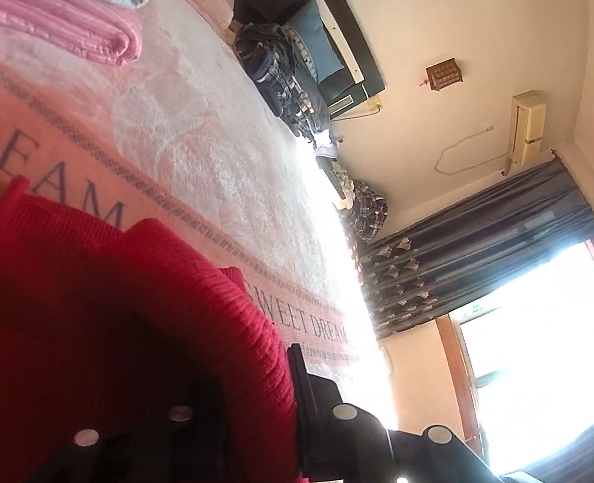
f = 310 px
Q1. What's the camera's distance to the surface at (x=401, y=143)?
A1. 2.237 m

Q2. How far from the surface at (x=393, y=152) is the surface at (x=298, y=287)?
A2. 2.066 m

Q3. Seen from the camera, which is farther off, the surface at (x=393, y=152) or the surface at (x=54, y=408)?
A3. the surface at (x=393, y=152)

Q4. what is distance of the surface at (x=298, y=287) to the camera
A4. 0.550 m

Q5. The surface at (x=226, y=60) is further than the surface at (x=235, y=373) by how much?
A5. 0.720 m

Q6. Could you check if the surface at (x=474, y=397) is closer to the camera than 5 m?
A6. yes

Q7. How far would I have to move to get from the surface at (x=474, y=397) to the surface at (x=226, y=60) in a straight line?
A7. 2.739 m

